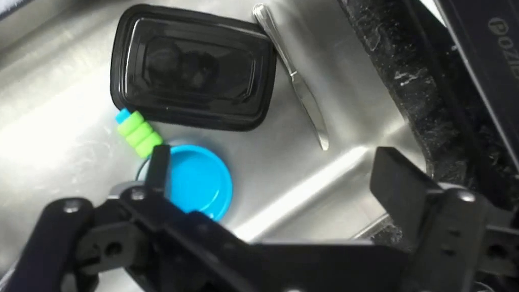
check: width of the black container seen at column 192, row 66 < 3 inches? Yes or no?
No.
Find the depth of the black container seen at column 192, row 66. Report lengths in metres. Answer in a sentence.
The z-distance from the camera to the black container seen at column 192, row 66 is 0.457 metres.
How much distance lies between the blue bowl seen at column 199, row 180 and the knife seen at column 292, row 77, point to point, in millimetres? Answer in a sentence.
The actual distance between the blue bowl seen at column 199, row 180 and the knife seen at column 292, row 77 is close to 195 millimetres.
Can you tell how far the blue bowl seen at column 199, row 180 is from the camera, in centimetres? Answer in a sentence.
Along the camera's viewing axis, the blue bowl seen at column 199, row 180 is 52.6 centimetres out.
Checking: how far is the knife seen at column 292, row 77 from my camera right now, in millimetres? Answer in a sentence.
The knife seen at column 292, row 77 is at a depth of 520 millimetres.
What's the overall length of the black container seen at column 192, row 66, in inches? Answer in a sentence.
Based on the photo, the length of the black container seen at column 192, row 66 is estimated at 8.3 inches.
